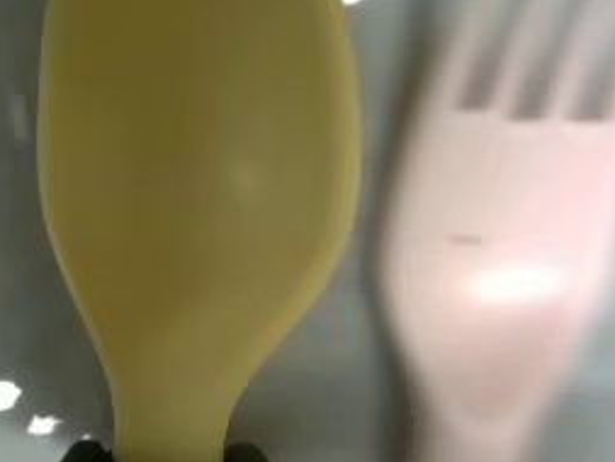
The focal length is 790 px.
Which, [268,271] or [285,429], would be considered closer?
[268,271]

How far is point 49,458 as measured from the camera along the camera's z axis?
0.106 meters

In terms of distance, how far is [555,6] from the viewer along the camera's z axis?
96 millimetres

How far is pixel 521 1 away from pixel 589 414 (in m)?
0.055

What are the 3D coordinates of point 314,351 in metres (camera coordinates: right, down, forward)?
(0.000, 0.016, 0.105)

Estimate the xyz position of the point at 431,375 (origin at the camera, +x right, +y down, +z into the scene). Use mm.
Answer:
(16, 19, 109)

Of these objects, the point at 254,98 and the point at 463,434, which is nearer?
the point at 254,98

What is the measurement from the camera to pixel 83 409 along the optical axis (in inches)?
4.13

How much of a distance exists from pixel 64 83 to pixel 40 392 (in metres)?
0.045

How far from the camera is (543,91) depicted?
0.323 feet

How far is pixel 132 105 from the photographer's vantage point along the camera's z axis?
0.269 ft

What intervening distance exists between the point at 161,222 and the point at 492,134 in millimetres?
41

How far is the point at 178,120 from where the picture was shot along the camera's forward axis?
3.25 inches

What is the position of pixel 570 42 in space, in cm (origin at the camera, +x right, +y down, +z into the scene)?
(3.0, -2.2, 9.7)

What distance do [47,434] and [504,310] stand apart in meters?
0.063

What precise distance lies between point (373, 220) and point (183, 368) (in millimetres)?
30

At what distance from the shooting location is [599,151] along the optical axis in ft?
0.332

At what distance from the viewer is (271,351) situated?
0.338ft

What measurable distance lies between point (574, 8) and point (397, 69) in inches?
0.82

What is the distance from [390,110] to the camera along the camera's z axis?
0.097 meters
